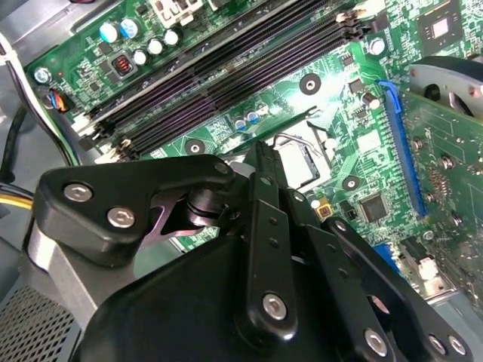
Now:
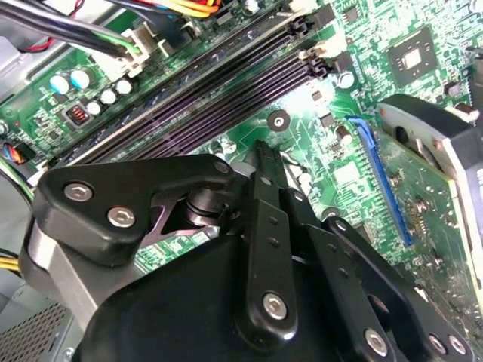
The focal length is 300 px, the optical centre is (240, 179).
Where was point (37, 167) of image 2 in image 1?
[74, 118]
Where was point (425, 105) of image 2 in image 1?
[459, 60]
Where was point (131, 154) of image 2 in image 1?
[167, 110]
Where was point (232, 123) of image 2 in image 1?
[266, 83]
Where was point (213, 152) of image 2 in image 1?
[246, 113]
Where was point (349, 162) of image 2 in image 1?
[372, 130]
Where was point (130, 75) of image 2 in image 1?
[182, 23]
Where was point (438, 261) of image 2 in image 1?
[456, 221]
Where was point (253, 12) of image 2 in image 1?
out of view
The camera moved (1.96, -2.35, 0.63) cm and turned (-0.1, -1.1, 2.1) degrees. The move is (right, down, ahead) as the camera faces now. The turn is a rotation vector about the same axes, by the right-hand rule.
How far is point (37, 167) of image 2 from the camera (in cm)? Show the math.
Same point in image 1: (74, 118)
Lens distortion: small
With the camera's turn undone = (74, 118) rotated by (0.1, 1.1, -2.1) degrees = (79, 124)
Disparity in y = 124 - 167 = -43 px
Pixels from centre = 124 - 179 = -55 px
Depth = (focal length × move down - pixels from centre × move ahead) / disparity = (300 × (-2.35) - (-55) × 0.63) / (-43) = (-705 - (-34.65)) / (-43) = -670.35 / (-43) = 15.6 cm
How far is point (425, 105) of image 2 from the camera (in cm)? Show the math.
Same point in image 1: (459, 60)
Lens distortion: small
With the camera's turn undone = (459, 60) rotated by (0.1, 1.1, -2.1) degrees = (464, 50)
Disparity in y = 50 - 105 = -55 px
Pixels from centre = 50 - 179 = -129 px
Depth = (focal length × move down - pixels from centre × move ahead) / disparity = (300 × (-2.35) - (-129) × 0.63) / (-55) = (-705 - (-81.27)) / (-55) = -623.73 / (-55) = 11.3 cm
